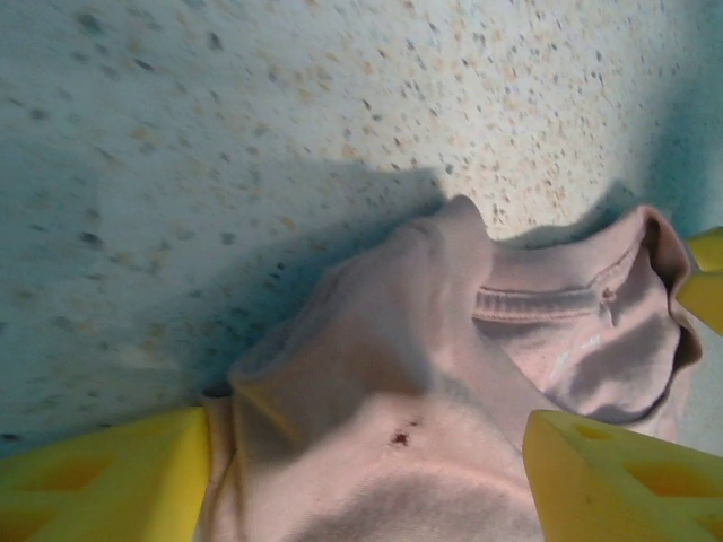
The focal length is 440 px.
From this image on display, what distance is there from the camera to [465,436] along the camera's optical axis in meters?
0.104

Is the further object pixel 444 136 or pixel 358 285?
pixel 444 136

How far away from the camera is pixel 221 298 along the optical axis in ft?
0.315

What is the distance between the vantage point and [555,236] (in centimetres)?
18.1

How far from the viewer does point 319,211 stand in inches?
4.29

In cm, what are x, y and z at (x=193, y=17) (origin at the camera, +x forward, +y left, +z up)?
(8.6, 3.3, 5.0)

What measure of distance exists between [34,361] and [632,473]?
101mm

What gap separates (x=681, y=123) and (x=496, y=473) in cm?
25.3

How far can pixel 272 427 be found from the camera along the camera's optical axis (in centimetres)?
8.6

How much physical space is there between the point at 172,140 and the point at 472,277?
3.04 inches

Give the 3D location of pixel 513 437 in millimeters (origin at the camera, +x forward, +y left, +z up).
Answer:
(124, -43, -47)

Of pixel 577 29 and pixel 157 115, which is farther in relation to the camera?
pixel 577 29

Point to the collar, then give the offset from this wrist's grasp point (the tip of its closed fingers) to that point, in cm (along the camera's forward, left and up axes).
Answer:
(540, 303), offset (5.2, -5.8, 2.3)

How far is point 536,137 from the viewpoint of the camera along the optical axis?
6.49 inches

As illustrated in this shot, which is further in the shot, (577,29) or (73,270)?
(577,29)

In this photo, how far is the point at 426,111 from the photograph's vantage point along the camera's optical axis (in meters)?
0.128

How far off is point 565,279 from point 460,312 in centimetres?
6.8

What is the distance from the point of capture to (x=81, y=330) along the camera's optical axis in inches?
3.14
